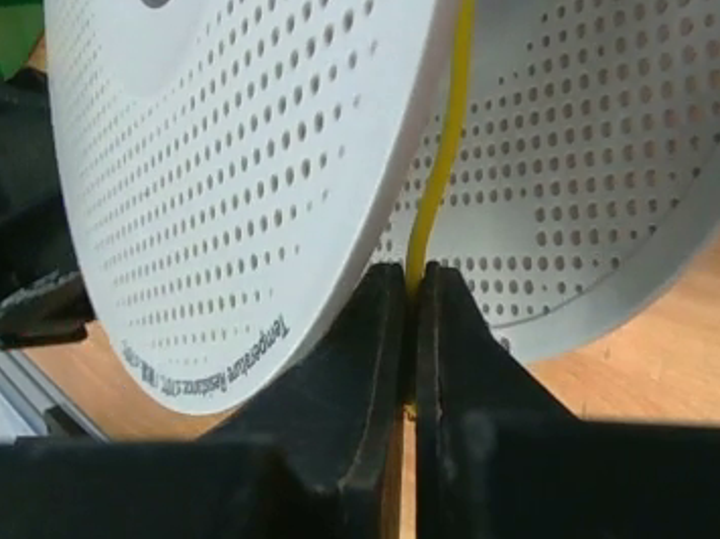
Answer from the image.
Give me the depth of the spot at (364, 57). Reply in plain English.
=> The distance between the lens and the spot at (364, 57) is 10.1 cm.
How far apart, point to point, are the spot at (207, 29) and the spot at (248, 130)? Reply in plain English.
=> Taking depth into account, the spot at (207, 29) and the spot at (248, 130) are 2.6 cm apart.
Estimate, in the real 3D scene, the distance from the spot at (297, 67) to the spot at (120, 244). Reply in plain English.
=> Going straight from the spot at (297, 67) to the spot at (120, 244) covers 8.7 cm.
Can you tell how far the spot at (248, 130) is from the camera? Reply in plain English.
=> The camera is separated from the spot at (248, 130) by 13.3 cm.
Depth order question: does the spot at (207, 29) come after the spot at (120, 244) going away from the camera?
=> no
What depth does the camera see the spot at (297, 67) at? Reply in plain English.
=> Seen from the camera, the spot at (297, 67) lies at a depth of 11.7 cm.
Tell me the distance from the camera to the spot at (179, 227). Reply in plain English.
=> In camera coordinates, the spot at (179, 227) has a depth of 15.9 cm.
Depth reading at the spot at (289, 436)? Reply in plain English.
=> The spot at (289, 436) has a depth from the camera of 8.1 cm.
